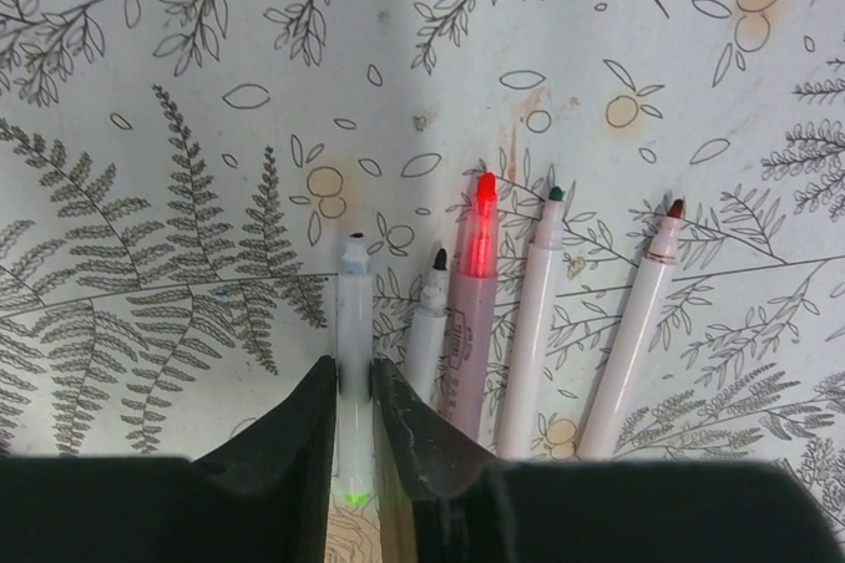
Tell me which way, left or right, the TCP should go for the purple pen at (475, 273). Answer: Right
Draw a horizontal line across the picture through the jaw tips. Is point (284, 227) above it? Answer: Yes
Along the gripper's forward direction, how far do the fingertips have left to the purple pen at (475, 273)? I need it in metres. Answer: 0.014 metres
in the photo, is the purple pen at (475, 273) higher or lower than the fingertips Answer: Higher
